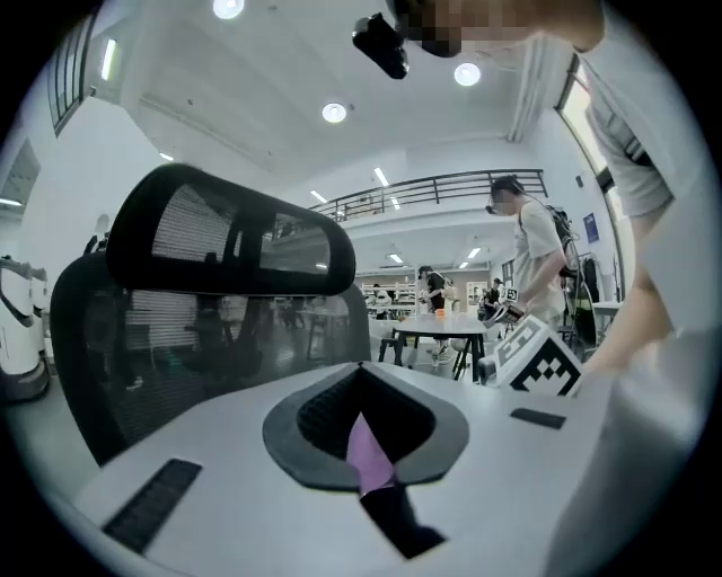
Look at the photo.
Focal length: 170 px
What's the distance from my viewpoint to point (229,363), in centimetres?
17.7cm
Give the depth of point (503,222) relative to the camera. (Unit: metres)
2.632m
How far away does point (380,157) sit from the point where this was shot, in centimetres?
378.3cm
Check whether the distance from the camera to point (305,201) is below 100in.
no
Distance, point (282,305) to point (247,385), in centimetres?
13.0cm
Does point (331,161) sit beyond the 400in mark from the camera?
no
